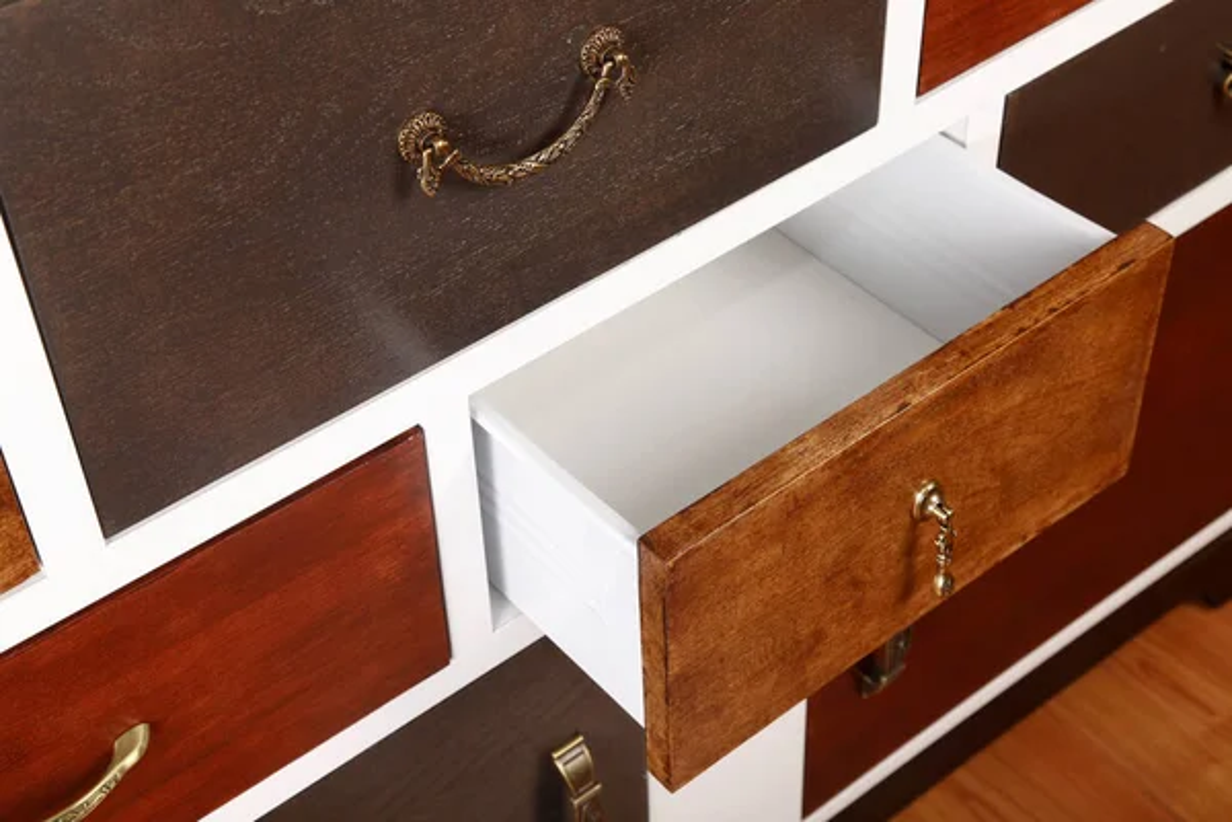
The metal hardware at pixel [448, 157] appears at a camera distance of 1151 mm.
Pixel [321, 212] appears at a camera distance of 1145 mm.
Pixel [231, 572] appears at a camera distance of 1236 mm.
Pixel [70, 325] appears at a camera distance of 1099 mm.
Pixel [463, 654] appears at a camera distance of 1398 mm.
